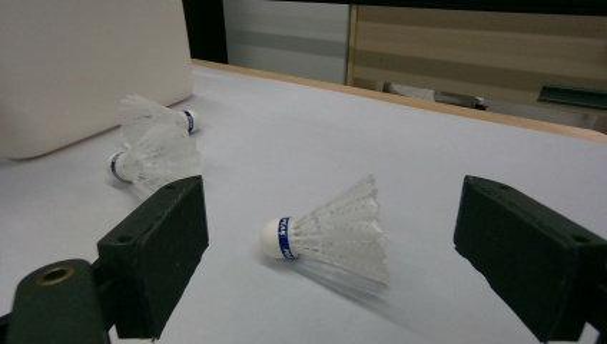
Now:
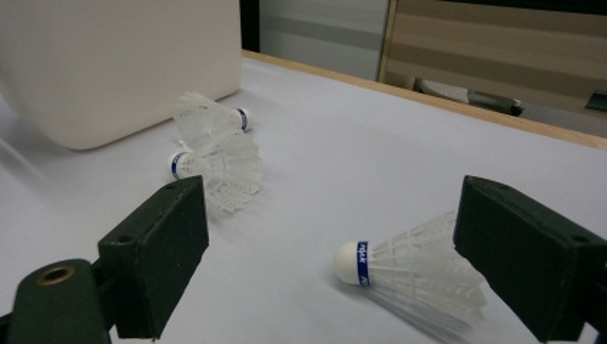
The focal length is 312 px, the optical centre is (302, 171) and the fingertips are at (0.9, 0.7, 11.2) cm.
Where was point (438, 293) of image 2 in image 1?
[349, 254]
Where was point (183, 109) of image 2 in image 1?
[128, 114]
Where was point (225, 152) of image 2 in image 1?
[166, 150]
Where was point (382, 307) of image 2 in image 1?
[307, 277]
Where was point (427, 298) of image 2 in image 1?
[342, 262]
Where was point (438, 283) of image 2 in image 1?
[348, 244]
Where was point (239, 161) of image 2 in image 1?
[180, 157]
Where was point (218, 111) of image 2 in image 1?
[163, 113]
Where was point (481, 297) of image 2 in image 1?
[381, 251]
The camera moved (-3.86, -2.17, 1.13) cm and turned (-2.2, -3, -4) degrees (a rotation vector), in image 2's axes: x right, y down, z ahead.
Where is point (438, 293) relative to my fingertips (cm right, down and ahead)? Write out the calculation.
Same point in image 1: (349, 254)
Lens distortion: small
With the camera's turn undone = (349, 254) rotated by (2.2, 3, 4) degrees = (360, 246)
Parallax in x = 360 - 438 = -78 px
Pixels from centre = 360 - 302 = 58 px
Depth = (focal length · move right - pixels from centre · move ahead) / parallax = (312 · (-3.86) - 58 · 1.13) / (-78) = (-1204.32 - 65.54) / (-78) = -1269.86 / (-78) = 16.3 cm
Right of the camera = (x - centre x) · depth / focal length = (438 - 302) · 16.3 / 312 = 7.1 cm
Down from the camera = (y - centre y) · depth / focal length = (293 - 171) · 16.3 / 312 = 6.4 cm
From the fingertips = (right, down, depth) - fingertips = (7.1, 6.4, 16.3) - (0.9, 0.7, 11.2) = (6.2, 5.7, 5.1) cm
Between the fingers? no
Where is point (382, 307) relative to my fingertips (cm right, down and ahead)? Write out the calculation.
Same point in image 1: (307, 277)
Lens distortion: small
With the camera's turn undone = (307, 277) rotated by (2.2, 3, 4) degrees = (316, 265)
Parallax in x = 316 - 382 = -66 px
Pixels from centre = 316 - 302 = 14 px
Depth = (focal length · move right - pixels from centre · move ahead) / parallax = (312 · (-3.86) - 14 · 1.13) / (-66) = (-1204.32 - 15.82) / (-66) = -1220.14 / (-66) = 18.5 cm
Right of the camera = (x - centre x) · depth / focal length = (382 - 302) · 18.5 / 312 = 4.7 cm
Down from the camera = (y - centre y) · depth / focal length = (307 - 171) · 18.5 / 312 = 8.1 cm
From the fingertips = (right, down, depth) - fingertips = (4.7, 8.1, 18.5) - (0.9, 0.7, 11.2) = (3.8, 7.4, 7.3) cm
Between the fingers? no
